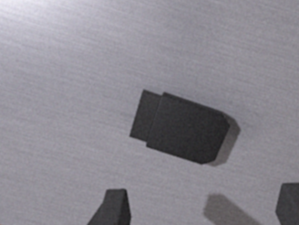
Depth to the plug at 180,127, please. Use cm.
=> 13.1 cm
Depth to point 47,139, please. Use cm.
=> 15.3 cm
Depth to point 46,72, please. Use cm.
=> 14.1 cm
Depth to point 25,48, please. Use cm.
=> 13.9 cm
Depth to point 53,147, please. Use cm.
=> 15.4 cm
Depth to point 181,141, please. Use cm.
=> 13.3 cm
